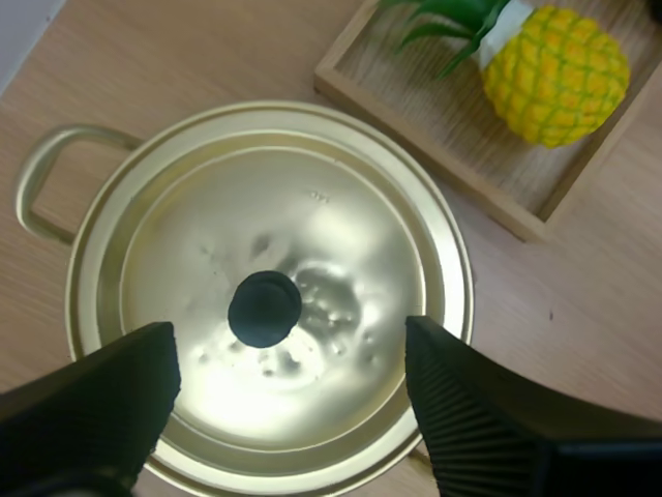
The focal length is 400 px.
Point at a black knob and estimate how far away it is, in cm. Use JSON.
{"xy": [264, 307], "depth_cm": 14.1}
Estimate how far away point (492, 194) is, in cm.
21.9
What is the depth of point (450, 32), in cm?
19.5
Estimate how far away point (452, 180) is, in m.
0.23
